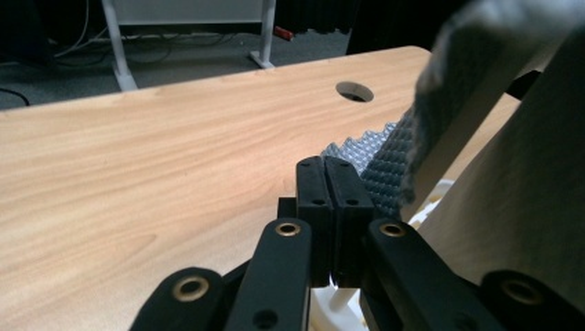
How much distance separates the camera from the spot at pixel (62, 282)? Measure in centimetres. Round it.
16 cm

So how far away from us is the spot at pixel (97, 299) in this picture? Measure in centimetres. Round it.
16 cm

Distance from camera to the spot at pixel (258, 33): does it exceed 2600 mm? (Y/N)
N

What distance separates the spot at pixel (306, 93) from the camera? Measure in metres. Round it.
0.36 m

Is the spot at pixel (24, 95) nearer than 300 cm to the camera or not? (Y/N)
Y

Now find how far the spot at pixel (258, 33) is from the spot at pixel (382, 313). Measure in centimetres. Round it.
217 cm

